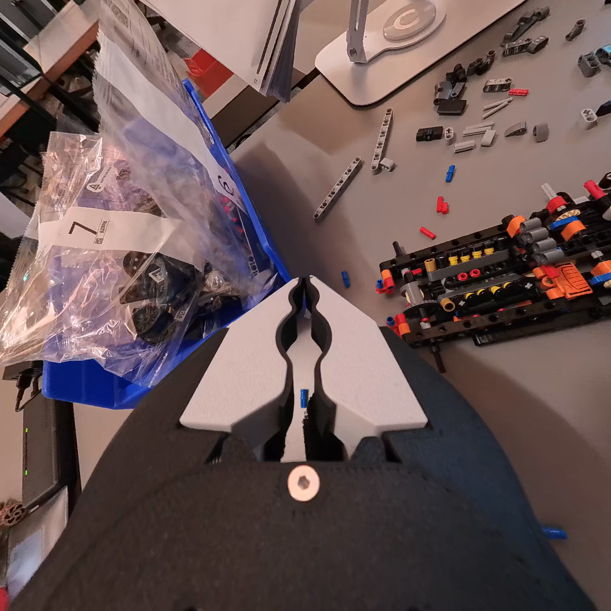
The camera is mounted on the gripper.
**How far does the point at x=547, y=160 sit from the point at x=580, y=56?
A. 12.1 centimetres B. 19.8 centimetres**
A

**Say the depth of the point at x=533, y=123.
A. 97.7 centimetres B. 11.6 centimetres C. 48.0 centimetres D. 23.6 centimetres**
D

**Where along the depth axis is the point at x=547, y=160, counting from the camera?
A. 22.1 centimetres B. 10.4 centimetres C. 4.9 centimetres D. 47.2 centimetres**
A

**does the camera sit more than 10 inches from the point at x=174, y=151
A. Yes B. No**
B

